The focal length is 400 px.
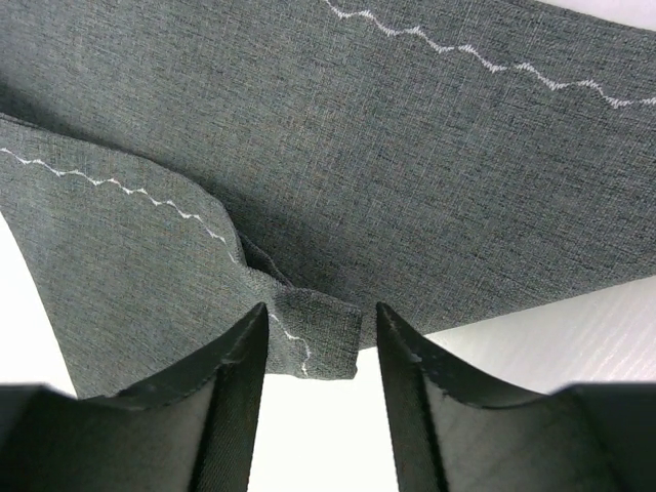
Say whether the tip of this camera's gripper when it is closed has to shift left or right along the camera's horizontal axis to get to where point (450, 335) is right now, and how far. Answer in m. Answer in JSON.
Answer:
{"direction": "right", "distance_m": 0.059}

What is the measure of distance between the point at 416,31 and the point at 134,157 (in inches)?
6.37

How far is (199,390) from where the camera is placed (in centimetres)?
6.8

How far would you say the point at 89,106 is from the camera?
23.1cm

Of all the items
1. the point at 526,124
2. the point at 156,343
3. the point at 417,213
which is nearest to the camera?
the point at 526,124

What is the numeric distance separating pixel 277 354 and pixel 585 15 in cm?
17.6

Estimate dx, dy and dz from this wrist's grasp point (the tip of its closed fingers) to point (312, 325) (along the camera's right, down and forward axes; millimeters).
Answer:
(-3, 9, 3)

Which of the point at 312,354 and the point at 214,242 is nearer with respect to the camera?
the point at 312,354

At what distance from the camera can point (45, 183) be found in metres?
0.244

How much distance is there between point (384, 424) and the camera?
0.207 meters

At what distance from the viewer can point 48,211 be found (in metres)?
0.253

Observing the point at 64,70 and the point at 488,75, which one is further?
the point at 64,70

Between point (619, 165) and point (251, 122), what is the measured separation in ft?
0.514

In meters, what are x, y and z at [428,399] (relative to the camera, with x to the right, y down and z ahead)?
(0.018, 0.026, 0.069)

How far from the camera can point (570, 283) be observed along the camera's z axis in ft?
0.514

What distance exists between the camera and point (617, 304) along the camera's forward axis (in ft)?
0.520

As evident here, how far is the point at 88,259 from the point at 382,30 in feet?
0.722

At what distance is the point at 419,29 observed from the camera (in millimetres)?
161

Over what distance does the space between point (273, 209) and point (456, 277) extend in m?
0.093

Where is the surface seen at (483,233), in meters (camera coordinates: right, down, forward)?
(0.065, -0.006, 0.166)

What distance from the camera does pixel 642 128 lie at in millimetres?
140

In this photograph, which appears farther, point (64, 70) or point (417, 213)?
point (64, 70)

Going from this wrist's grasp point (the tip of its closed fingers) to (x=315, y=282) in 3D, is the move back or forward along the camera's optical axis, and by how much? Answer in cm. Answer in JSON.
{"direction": "forward", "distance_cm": 4.9}

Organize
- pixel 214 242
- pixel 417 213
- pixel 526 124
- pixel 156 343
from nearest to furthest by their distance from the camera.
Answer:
pixel 526 124 < pixel 417 213 < pixel 214 242 < pixel 156 343

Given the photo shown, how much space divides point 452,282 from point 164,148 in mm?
166

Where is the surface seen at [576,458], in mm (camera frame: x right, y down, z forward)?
(21, 18, 33)

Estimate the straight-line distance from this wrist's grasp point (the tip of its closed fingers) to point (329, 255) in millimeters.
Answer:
48
